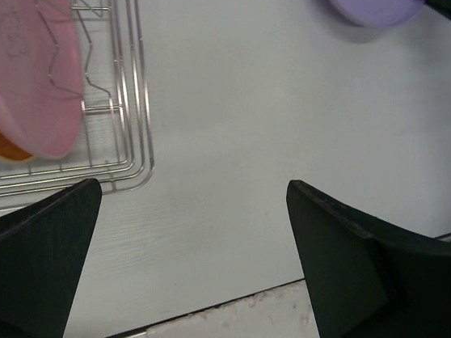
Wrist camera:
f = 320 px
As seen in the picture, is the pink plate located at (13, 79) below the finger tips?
no
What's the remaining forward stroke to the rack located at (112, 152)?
5.9 inches
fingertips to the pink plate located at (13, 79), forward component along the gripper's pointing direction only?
3.0 inches
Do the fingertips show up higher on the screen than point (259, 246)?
yes
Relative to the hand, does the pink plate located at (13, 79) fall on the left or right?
left
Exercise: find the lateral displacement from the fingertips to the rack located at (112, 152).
left: 4.1 inches
